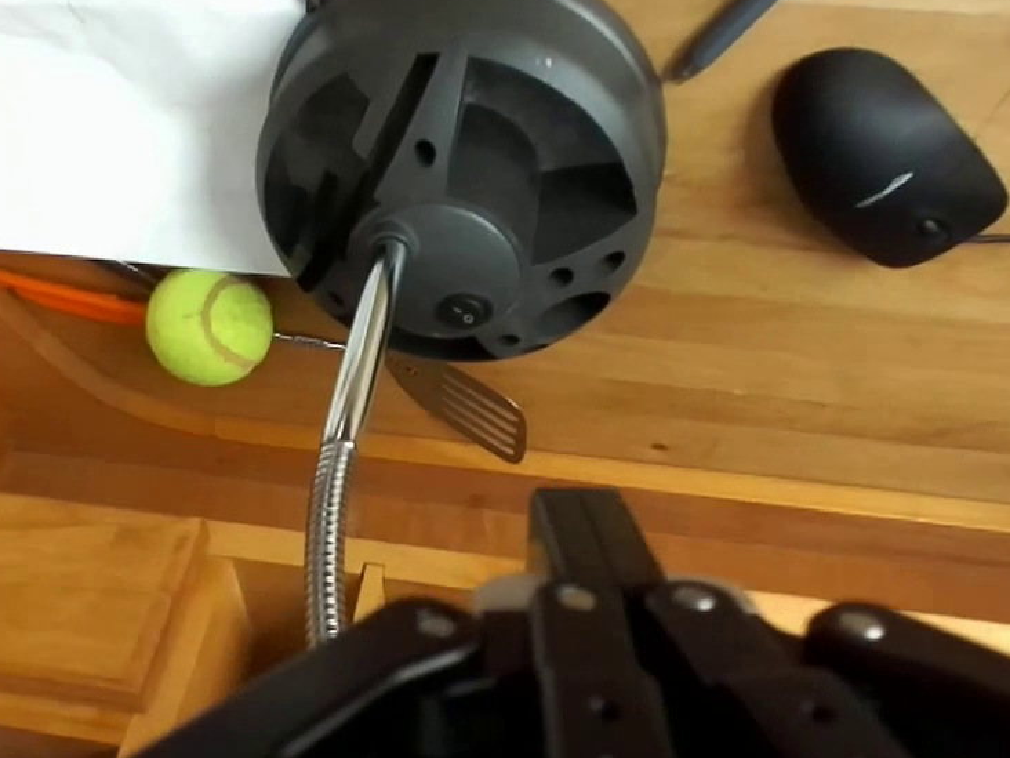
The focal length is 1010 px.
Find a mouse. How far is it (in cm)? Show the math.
Position in the image: (898, 185)
Edges: (795, 64), (952, 246)
Apparent size = √((952 - 795)² + (246 - 64)²) = 240 px
Physical size ≈ 9.9 cm
Depth = focal length × physical size / apparent size = 1010 × 9.9 / 240 = 41.7 cm
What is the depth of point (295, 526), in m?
0.626
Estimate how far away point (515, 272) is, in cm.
38.7
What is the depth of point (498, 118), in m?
0.385
